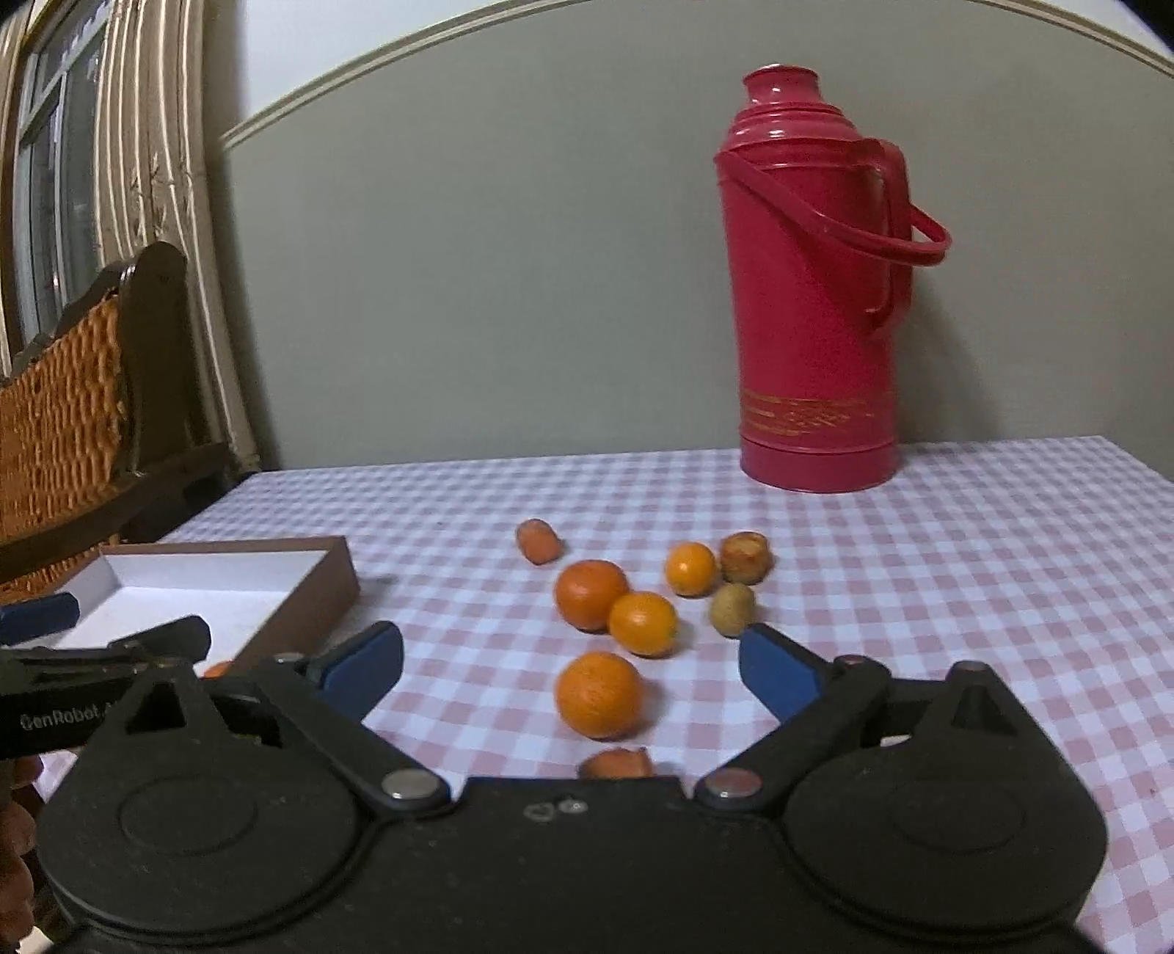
Would a person carrying the box located at (243, 588) over to the orange located at (600, 694) have to move it toward the right or the left side of the photo?
=> Right.
The orange located at (600, 694) stays put; to reach it, must the tall red thermos move farther from the camera or closer to it?
=> Closer.
In the wrist camera image, does the box located at (243, 588) need to be moved right or left to be at the lone small fruit located at (540, 540)?
=> Right.
